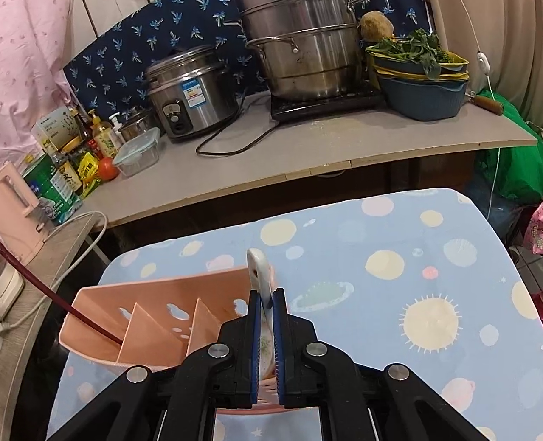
Which of these two is further from the camera: point 392,235, point 460,313?
Point 392,235

Looking at this photo, what's the depth of point 211,353? Use cm. No need to be exact.
Roughly 7 centimetres

What's the depth of point 143,75 in this frame? Use cm. No need to be exact.
Roughly 85 centimetres

